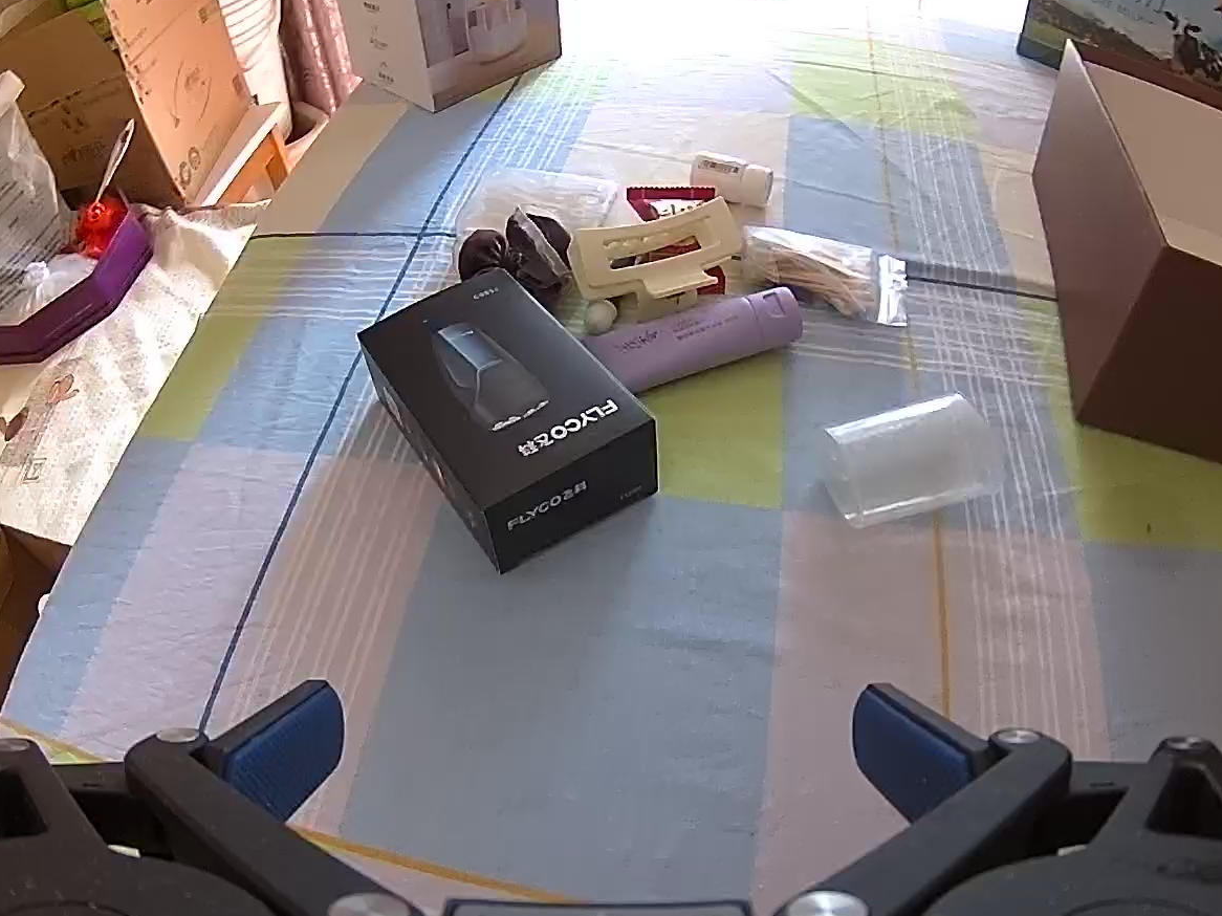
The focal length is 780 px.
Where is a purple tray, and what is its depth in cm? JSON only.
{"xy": [58, 305], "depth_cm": 80.8}
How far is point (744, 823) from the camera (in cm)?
25.2
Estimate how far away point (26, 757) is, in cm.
7.6
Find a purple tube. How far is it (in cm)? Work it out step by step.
Pixel: (699, 336)
Endpoints: (687, 310), (706, 371)
Span in the image = √((706 − 687)² + (371 − 310)²) = 64 px
True span ≈ 3.1 cm
Depth = focal length × true span / span in the image = 780 × 3.1 / 64 = 37.8 cm
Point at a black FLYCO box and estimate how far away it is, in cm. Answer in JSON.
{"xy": [508, 431], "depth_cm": 30.0}
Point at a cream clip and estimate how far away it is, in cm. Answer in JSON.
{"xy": [651, 248], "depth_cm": 37.8}
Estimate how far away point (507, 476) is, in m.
0.287
